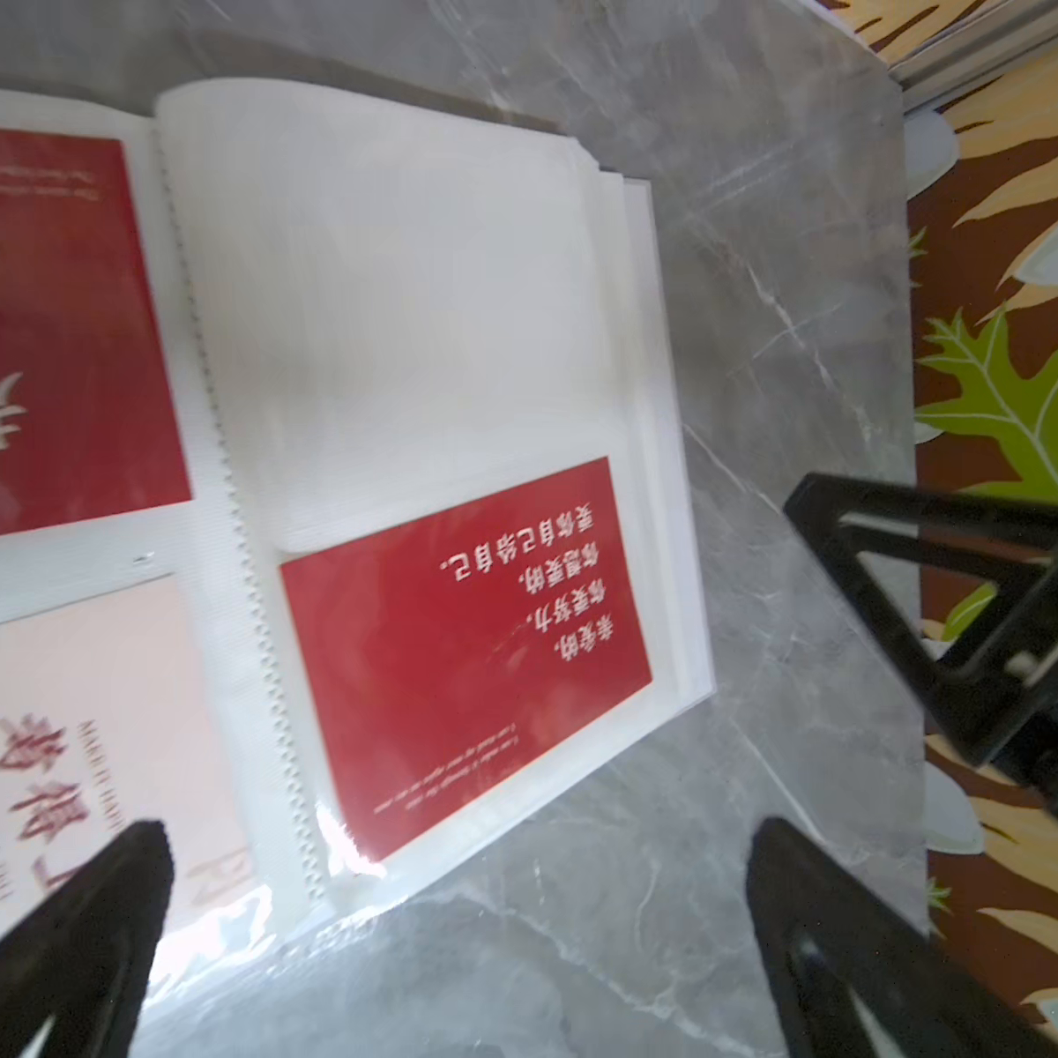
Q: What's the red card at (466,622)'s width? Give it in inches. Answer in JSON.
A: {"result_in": 3.8}
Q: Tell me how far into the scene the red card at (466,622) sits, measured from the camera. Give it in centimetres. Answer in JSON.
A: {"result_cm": 21.4}
